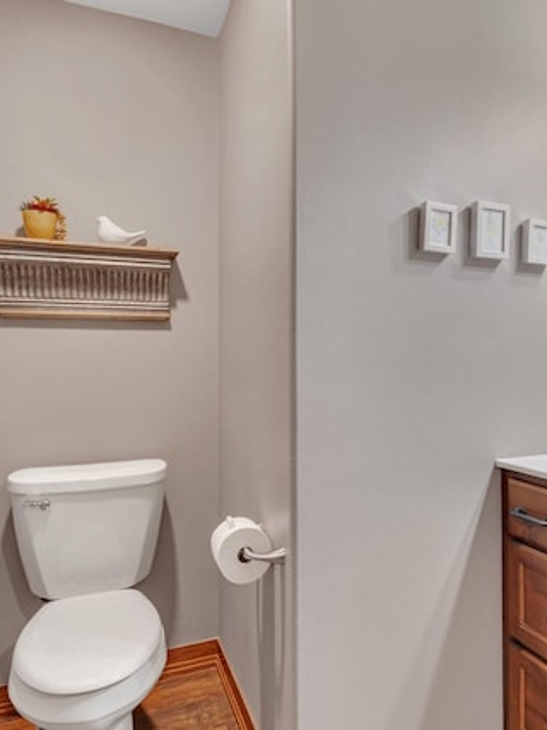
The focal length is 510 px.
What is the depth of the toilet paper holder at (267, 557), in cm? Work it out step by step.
Opposite edges: (237, 555), (287, 555)
Physical size ≈ 12.4 cm
Apparent size = 287 − 237 = 50 px
Depth = focal length × physical size / apparent size = 510 × 12.4 / 50 = 126.5 cm
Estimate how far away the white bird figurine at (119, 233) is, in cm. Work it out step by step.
Opposite edges: (97, 223), (146, 243)
Physical size ≈ 19.1 cm
Apparent size = √((146 − 97)² + (243 − 223)²) = 53 px
Depth = focal length × physical size / apparent size = 510 × 19.1 / 53 = 183.8 cm
